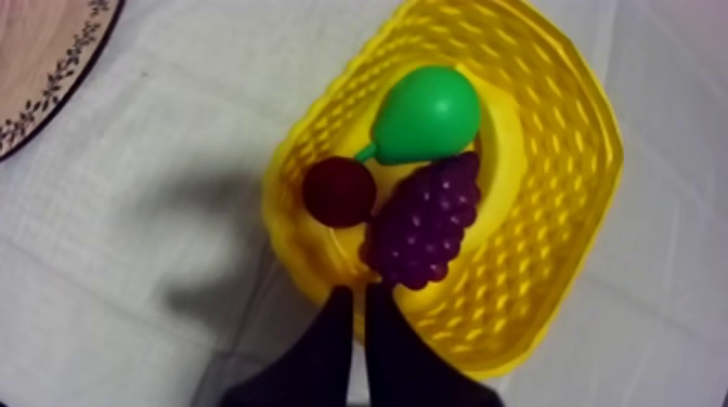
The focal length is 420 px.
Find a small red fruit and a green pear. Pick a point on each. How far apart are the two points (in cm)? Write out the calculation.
Small red fruit: at (339, 192), depth ≈ 25.5 cm
Green pear: at (426, 115), depth ≈ 25.6 cm
Gap in the image plane ≈ 7.1 cm
Depth gap = 25.6 − 25.5 = 0.1 cm
Straight-line distance = √(gap in the image plane² + depth gap²) = √(7.1² + 0.1²) = 7.1 cm
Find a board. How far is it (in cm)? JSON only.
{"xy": [44, 55], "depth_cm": 23.0}
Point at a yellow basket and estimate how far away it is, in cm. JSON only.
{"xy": [562, 217], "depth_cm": 27.0}
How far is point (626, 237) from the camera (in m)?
0.372
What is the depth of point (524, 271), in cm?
26.7
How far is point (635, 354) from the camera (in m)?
0.373
